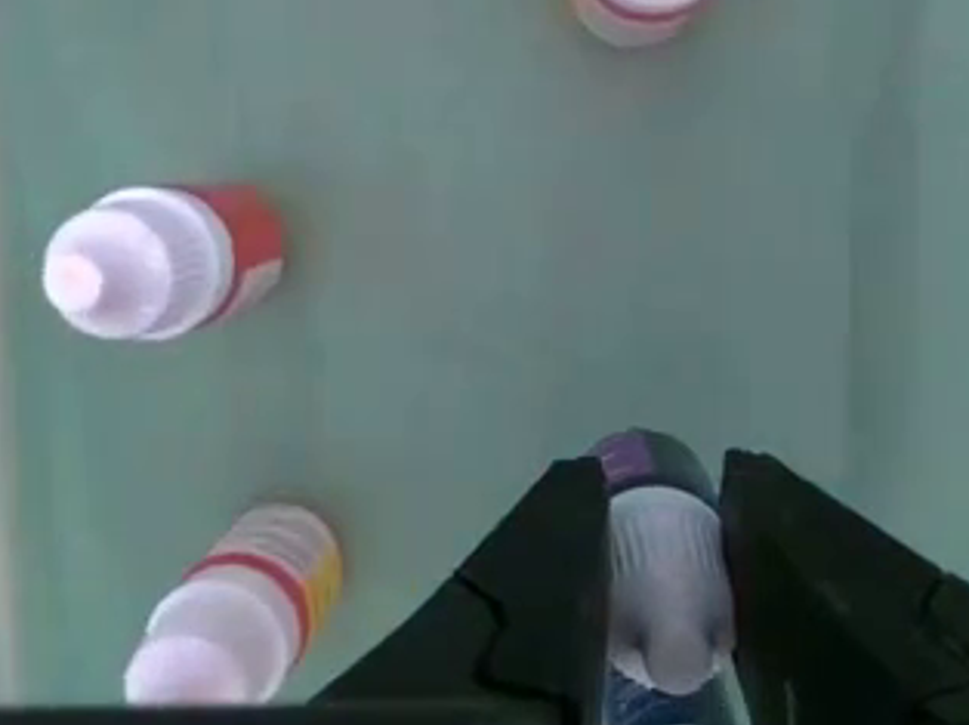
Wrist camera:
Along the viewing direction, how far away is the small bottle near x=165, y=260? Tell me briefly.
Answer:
The small bottle near x=165, y=260 sits about 4.4 inches away.
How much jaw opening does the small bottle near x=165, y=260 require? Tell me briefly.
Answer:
Looks like 0.7 inches.
